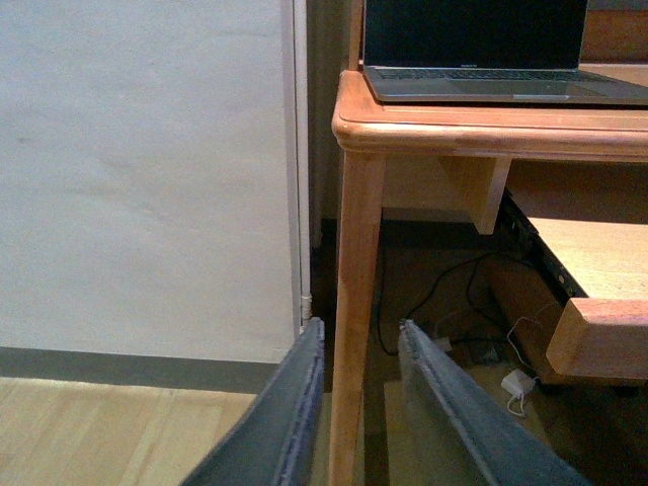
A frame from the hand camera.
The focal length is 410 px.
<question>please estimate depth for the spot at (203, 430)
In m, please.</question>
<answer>0.906</answer>
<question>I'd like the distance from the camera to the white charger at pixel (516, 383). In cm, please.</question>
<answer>100.0</answer>
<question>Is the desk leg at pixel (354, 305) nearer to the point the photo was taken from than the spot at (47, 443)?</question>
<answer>yes</answer>
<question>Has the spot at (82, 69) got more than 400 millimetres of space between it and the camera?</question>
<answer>yes</answer>
